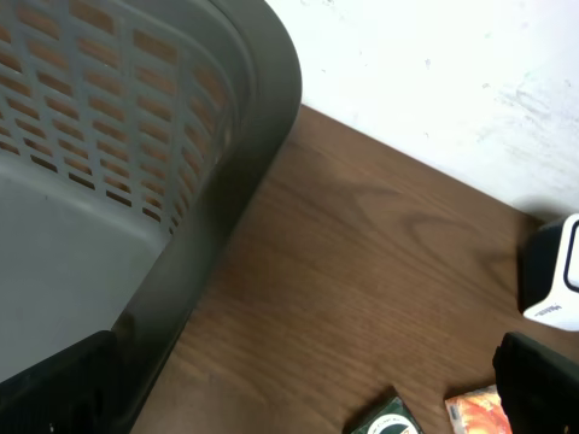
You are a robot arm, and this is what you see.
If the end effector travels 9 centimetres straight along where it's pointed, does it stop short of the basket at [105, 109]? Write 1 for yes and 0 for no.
1
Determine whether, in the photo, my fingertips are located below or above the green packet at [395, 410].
above
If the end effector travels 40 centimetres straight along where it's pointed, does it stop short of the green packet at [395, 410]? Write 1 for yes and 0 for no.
0
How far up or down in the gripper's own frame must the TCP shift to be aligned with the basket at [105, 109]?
up: 2.5 centimetres
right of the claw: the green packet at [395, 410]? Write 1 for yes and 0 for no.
1
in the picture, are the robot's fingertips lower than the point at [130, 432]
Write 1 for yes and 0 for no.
0
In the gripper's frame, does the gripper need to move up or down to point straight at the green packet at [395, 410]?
down
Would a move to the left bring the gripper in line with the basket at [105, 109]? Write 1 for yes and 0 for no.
1
